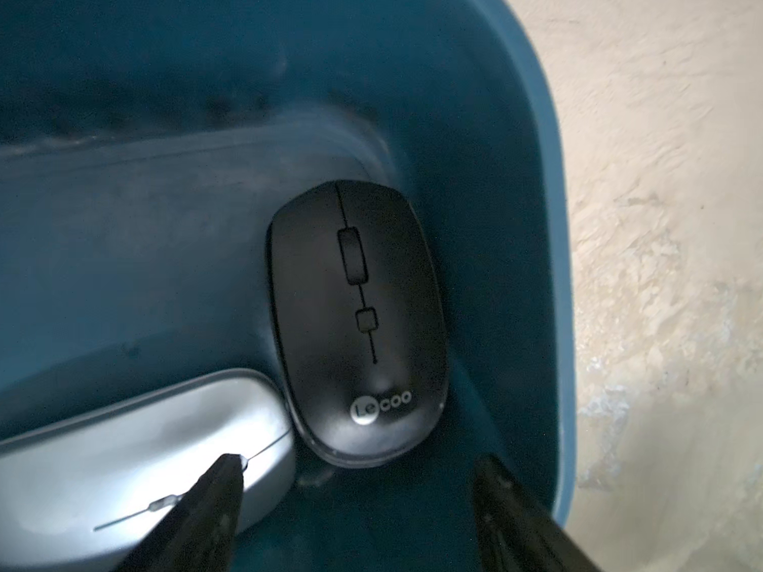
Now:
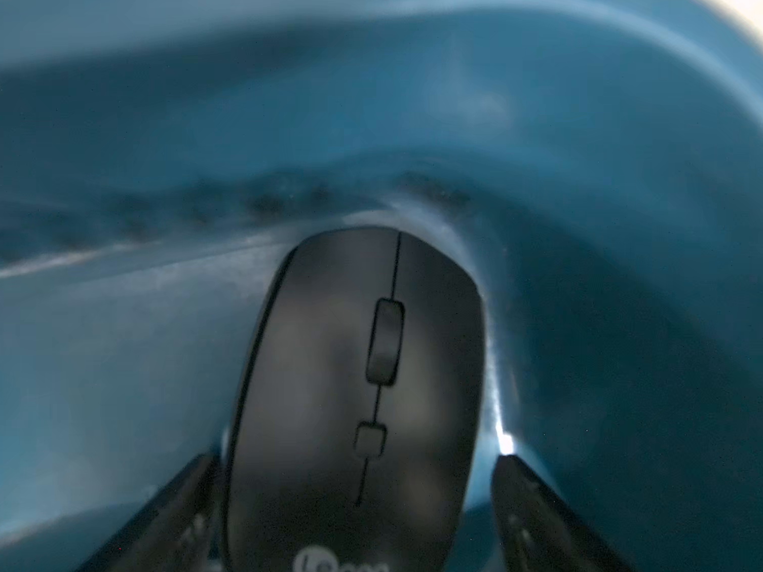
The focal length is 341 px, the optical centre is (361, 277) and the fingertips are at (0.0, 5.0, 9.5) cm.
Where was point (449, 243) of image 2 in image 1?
[361, 150]
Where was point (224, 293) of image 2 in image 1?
[193, 185]
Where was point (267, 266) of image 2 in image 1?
[220, 161]
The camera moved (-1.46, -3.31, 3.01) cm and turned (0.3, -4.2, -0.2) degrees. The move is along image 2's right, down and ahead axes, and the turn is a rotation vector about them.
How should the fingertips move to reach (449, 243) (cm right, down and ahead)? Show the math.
Match in image 1: (361, 150)
Lens distortion: small, but non-square pixels can throw off triangulation
Estimated depth ≈ 9.1 cm
Right of the camera = (x − centre x) × depth / focal length = (449 − 361) × 9.1 / 341 = 2.3 cm
Down from the camera = (y − centre y) × depth / focal length = (243 − 277) × 9.1 / 341 = -0.9 cm
From the fingertips = (right, down, depth) − fingertips = (2.3, -0.9, 9.1) − (0.0, 5.0, 9.5) = (2.3, -5.9, -0.4) cm
If I closed now, would that point be between the fingertips? no
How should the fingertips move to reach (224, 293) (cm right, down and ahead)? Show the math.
Match in image 1: (193, 185)
Lens distortion: small, but non-square pixels can throw off triangulation
Estimated depth ≈ 8.5 cm
Right of the camera = (x − centre x) × depth / focal length = (224 − 361) × 8.5 / 341 = -3.4 cm
Down from the camera = (y − centre y) × depth / focal length = (293 − 277) × 8.5 / 341 = 0.4 cm
From the fingertips = (right, down, depth) − fingertips = (-3.4, 0.4, 8.5) − (0.0, 5.0, 9.5) = (-3.4, -4.6, -1.0) cm
If I closed now, would that point be between the fingertips? no
